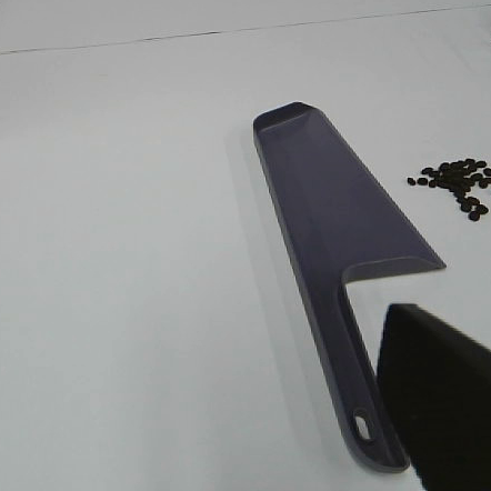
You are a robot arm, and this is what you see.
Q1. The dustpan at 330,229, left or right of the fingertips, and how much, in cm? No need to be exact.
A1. 14 centimeters to the right.

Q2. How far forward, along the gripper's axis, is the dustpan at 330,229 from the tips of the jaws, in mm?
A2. Approximately 330 millimeters.

